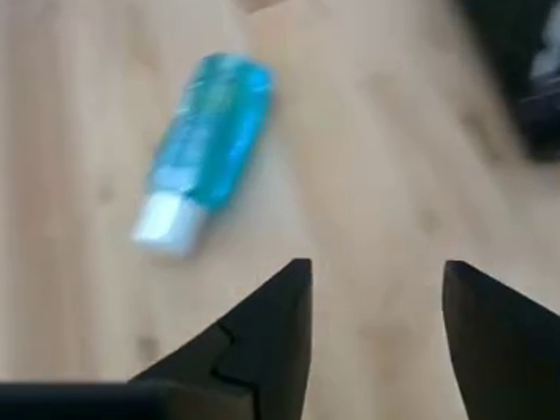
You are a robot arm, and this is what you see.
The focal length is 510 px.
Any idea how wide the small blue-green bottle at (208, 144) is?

35 mm.

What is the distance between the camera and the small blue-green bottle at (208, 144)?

212 mm.

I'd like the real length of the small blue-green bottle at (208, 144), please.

93 mm.

